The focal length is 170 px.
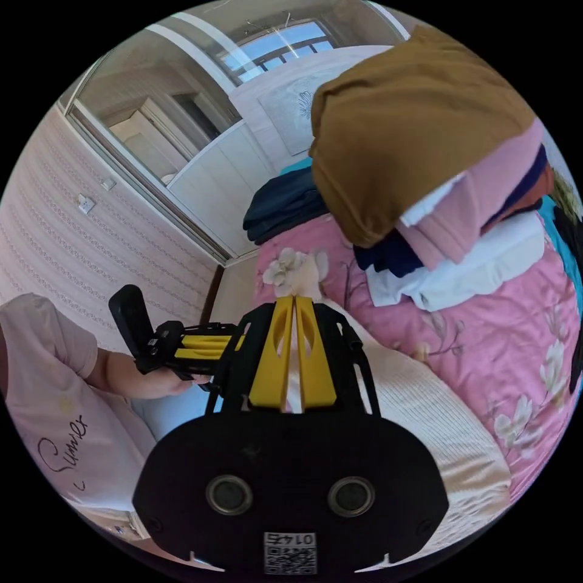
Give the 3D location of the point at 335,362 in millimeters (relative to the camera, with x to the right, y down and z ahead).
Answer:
(19, 29, 72)

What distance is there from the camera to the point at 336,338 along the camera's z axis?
84 mm

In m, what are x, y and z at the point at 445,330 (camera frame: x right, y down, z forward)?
(0.199, 0.042, 0.168)

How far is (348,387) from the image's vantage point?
0.06 metres

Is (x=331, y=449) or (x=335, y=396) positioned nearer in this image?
(x=331, y=449)

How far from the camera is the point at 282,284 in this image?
321 mm

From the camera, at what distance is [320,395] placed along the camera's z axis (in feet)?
0.20

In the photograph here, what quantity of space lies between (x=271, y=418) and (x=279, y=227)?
16.94 inches

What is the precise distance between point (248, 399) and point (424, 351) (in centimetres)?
21.1

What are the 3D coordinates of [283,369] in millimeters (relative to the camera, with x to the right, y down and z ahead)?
(-4, 31, 70)

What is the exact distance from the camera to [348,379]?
0.212ft

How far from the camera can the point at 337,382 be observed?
6.4 cm

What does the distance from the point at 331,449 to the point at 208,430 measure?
0.04 meters

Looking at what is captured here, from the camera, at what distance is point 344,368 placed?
0.07 m

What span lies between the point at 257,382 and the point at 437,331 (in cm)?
22.8

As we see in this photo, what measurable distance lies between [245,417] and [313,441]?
2.3 centimetres

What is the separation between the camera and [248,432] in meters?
0.04

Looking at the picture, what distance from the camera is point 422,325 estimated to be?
0.18m

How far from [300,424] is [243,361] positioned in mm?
38
